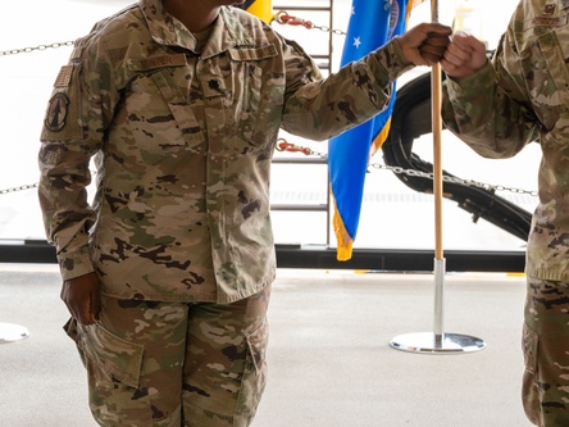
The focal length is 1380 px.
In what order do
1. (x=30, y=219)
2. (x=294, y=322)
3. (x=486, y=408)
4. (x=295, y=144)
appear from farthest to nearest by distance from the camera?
1. (x=30, y=219)
2. (x=295, y=144)
3. (x=294, y=322)
4. (x=486, y=408)

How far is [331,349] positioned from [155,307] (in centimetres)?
252

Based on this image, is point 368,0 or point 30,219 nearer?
point 368,0

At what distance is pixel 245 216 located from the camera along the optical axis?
2575 millimetres

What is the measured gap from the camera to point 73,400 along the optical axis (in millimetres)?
4318

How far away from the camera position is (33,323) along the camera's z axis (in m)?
5.31

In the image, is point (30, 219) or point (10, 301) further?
point (30, 219)

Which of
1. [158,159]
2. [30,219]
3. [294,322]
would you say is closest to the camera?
[158,159]

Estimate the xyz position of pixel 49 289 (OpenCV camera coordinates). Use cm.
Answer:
(-101, 32, 589)

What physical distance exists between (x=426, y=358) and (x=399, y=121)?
2.00 m

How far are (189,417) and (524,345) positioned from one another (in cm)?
65

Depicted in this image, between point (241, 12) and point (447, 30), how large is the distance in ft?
1.43

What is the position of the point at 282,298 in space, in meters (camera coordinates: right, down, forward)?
(-0.01, 0.35, 5.77)

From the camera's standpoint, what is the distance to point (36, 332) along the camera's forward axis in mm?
5172

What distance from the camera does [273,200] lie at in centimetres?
904

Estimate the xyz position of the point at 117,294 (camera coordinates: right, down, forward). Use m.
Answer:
(-0.31, 0.15, 2.52)

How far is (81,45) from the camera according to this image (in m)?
2.55

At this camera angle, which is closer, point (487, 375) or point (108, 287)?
point (108, 287)

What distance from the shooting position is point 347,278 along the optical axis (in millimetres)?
6159

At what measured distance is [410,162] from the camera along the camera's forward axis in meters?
6.75

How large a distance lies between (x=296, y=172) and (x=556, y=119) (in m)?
10.2

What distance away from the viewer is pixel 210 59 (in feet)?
8.34

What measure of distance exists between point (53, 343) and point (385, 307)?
1418mm
